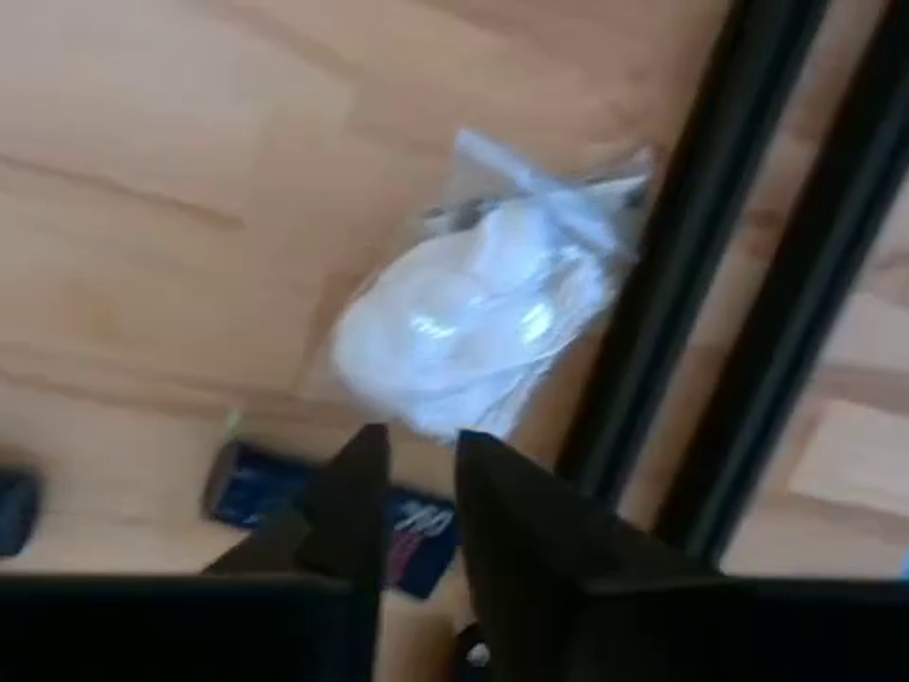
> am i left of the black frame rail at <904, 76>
Yep
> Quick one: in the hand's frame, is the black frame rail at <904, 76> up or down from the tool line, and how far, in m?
Up 0.067 metres
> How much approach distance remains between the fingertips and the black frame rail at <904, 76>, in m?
0.122 metres
